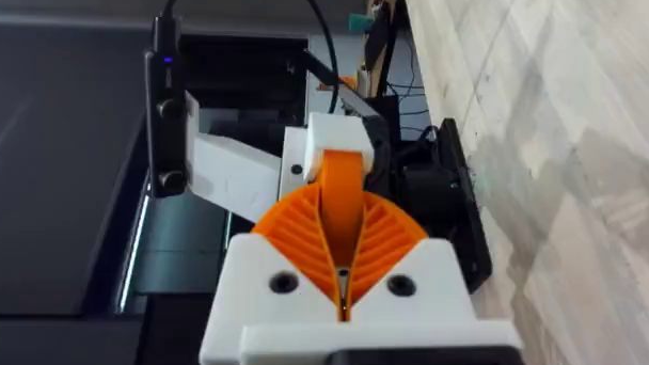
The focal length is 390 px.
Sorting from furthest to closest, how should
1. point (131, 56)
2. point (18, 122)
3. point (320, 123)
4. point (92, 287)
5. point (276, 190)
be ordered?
point (131, 56)
point (18, 122)
point (92, 287)
point (276, 190)
point (320, 123)

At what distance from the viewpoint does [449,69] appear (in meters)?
0.511

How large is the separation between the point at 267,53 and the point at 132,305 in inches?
80.30

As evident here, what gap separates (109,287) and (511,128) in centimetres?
249.4

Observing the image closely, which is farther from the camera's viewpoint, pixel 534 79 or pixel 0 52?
pixel 0 52

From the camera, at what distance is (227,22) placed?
9.979 ft

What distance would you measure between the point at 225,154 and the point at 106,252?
7.575ft

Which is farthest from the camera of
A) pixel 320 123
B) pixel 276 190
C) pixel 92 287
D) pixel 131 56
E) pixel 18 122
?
pixel 131 56

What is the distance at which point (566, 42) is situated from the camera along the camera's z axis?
0.268 metres

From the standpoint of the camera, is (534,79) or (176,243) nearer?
(534,79)

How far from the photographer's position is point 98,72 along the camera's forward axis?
110.74 inches

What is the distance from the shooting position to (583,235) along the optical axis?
0.807 ft

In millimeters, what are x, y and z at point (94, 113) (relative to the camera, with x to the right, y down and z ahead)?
(-1546, -464, 2639)

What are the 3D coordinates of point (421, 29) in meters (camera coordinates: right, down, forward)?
(0.166, -0.264, 0.664)

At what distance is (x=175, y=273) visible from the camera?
9.163ft

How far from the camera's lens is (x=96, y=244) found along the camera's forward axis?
2210mm

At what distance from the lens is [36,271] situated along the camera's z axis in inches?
82.97

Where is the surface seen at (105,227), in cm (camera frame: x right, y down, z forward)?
(-125.7, 26.0, 226.5)

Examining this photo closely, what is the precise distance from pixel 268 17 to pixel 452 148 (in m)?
2.902

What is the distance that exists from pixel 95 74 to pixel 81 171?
0.813 meters

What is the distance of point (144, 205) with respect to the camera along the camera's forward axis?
2.865 m

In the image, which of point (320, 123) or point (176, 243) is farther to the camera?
point (176, 243)

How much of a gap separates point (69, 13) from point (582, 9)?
358.2 cm
